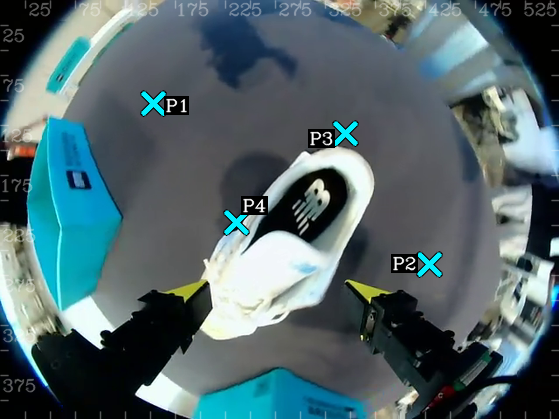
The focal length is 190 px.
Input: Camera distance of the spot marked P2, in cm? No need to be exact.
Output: 25
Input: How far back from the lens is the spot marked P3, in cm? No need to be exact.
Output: 24
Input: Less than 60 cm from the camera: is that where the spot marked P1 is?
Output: Yep
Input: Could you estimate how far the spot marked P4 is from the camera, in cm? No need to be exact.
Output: 25
